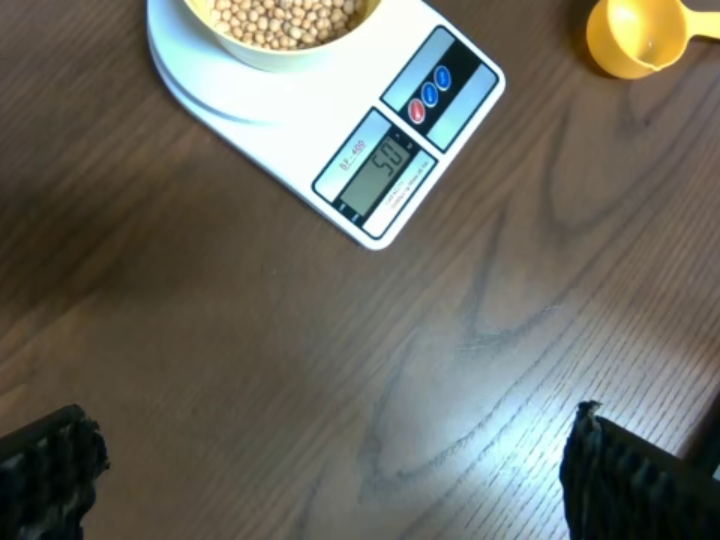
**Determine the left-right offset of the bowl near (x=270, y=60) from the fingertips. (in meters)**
0.036m left.

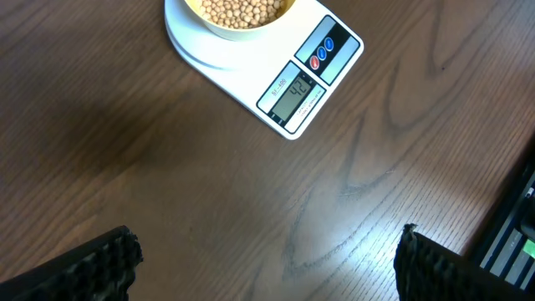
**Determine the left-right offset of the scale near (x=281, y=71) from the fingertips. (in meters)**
0.013m right.

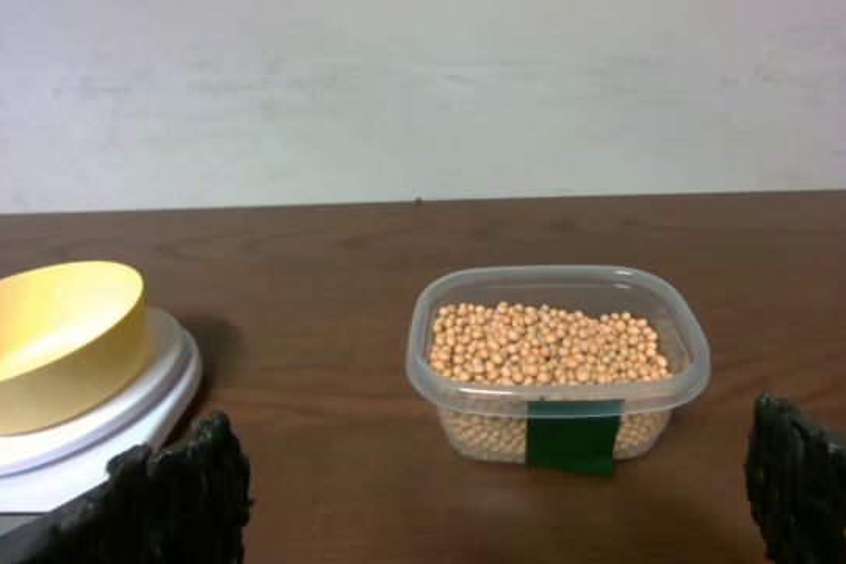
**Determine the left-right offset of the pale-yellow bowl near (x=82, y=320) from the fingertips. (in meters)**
0.265m left.

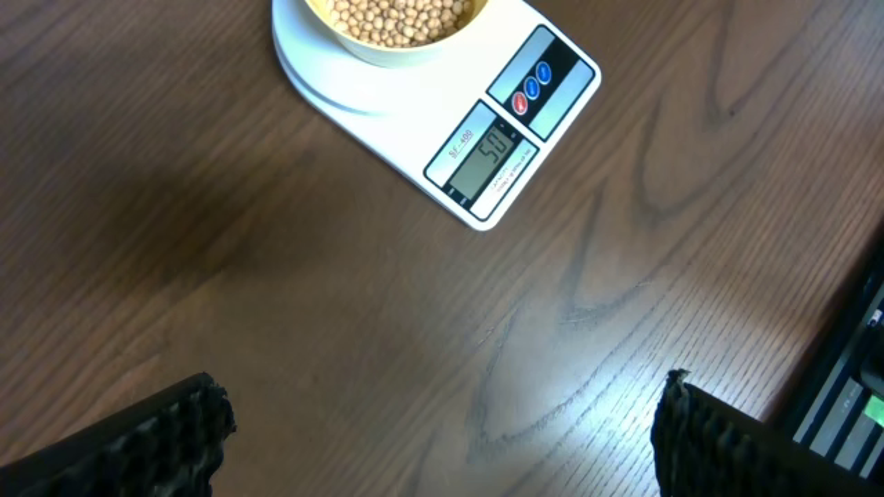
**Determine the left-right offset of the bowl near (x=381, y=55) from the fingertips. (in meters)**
0.037m left.

